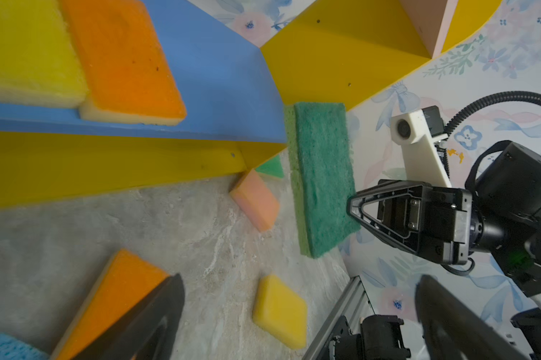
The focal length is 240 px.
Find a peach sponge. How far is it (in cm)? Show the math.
Position in the image: (256, 204)
Edge pixels: (239, 178), (274, 223)
Apparent span = √((274 − 239)² + (223 − 178)²) = 57 px
True span ≈ 10.9 cm
Distance = focal length × true span / apparent span = 240 × 10.9 / 57 = 45.9 cm
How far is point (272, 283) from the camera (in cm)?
41.2
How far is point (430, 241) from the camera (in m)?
0.225
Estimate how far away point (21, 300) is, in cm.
19.7
